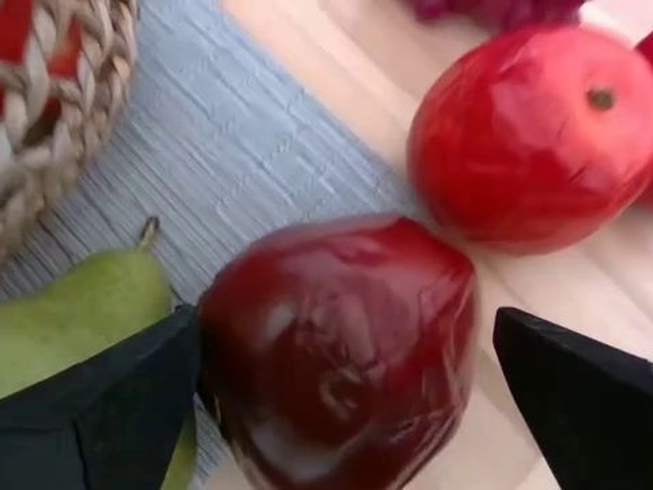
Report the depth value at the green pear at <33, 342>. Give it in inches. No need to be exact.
Approx. 4 in
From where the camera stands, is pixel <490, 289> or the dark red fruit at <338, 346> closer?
The dark red fruit at <338, 346>
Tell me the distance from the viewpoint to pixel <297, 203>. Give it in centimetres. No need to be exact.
Approx. 18 cm
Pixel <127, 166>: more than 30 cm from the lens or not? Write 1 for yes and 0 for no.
0
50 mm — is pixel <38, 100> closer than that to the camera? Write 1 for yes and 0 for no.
0
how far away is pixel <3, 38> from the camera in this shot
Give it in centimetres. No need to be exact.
Approx. 11 cm
